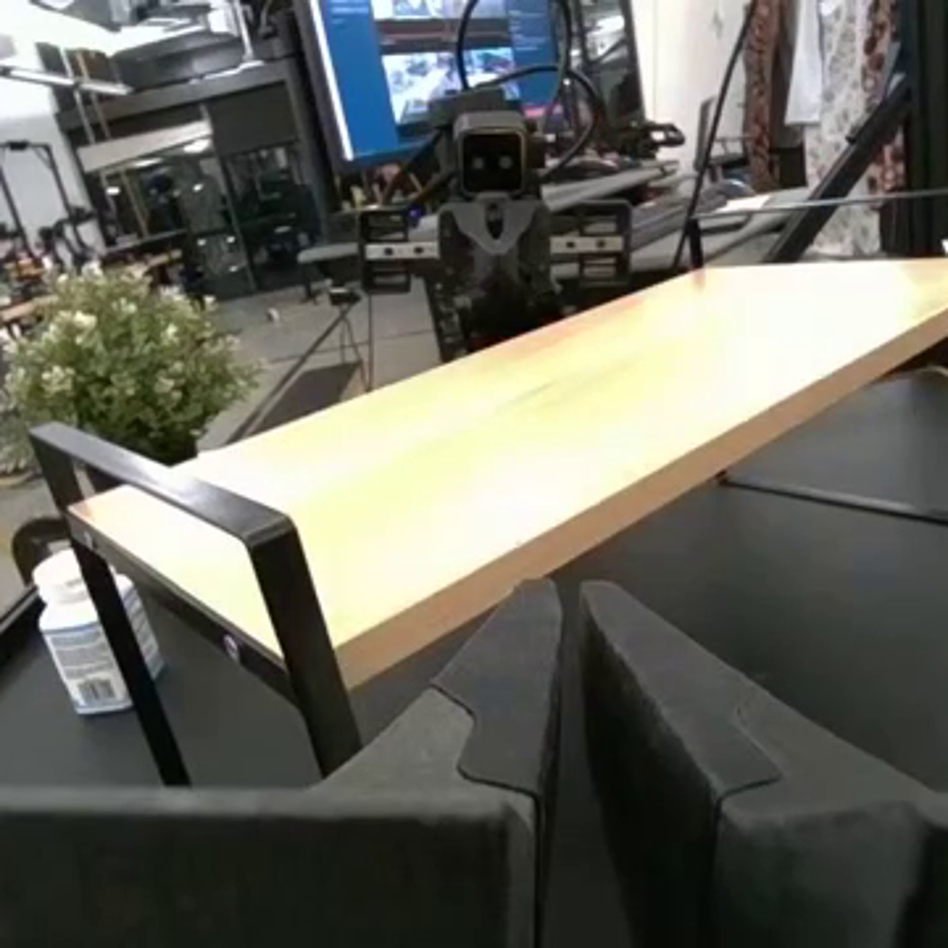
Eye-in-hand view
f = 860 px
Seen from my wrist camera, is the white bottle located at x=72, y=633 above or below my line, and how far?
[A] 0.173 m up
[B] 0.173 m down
[B] 0.173 m down
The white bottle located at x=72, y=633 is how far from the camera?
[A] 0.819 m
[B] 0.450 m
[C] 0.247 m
[B] 0.450 m
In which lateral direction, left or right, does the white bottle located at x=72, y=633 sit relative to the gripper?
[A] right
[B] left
[B] left
